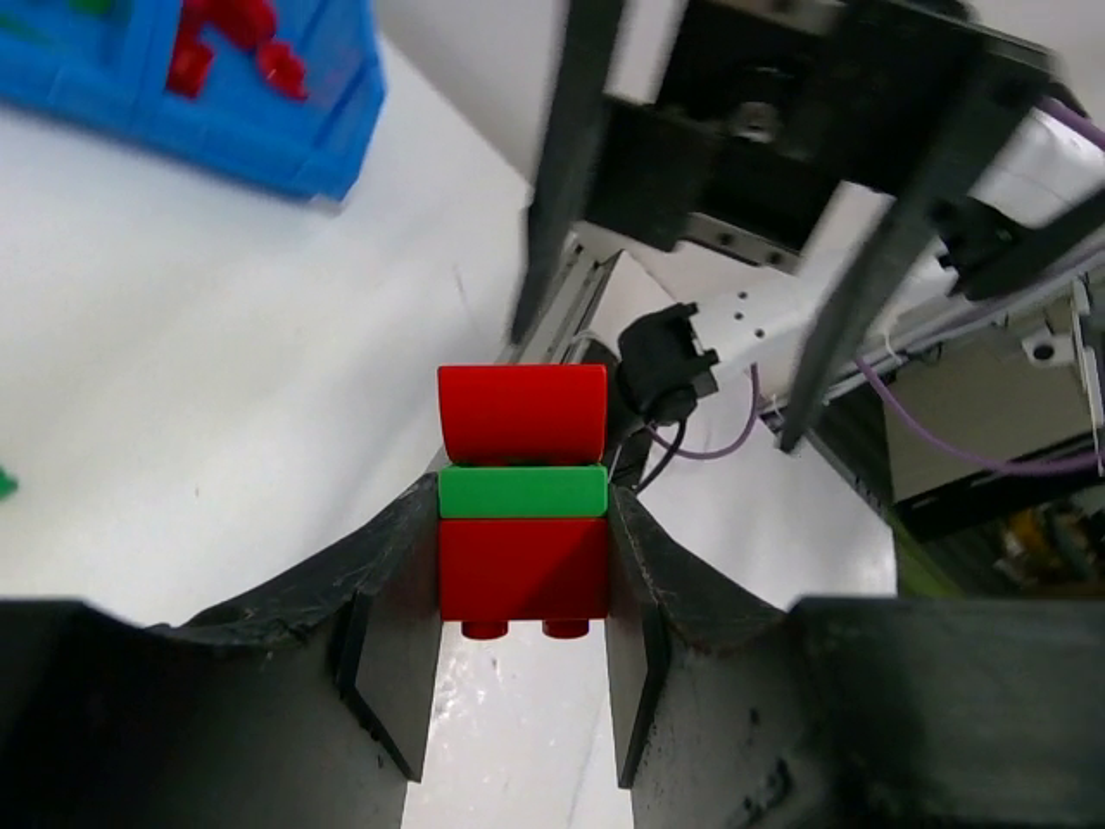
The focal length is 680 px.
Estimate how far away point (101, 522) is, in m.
0.357
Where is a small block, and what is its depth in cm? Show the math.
Position in the image: (470, 491)
Endpoints: (439, 491), (606, 491)
Span in pixels = 606 − 439 = 167 px
True span ≈ 3.2 cm
Depth = focal length × true span ÷ span in pixels = 680 × 3.2 ÷ 167 = 13.0 cm
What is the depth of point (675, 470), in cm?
73.3
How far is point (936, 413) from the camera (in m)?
3.767
